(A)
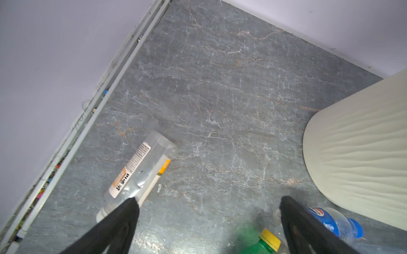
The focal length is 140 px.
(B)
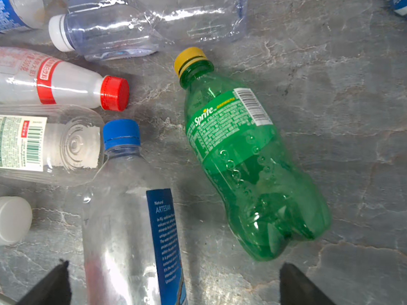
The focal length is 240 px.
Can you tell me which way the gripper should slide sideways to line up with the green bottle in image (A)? right
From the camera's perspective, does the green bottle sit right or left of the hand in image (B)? right
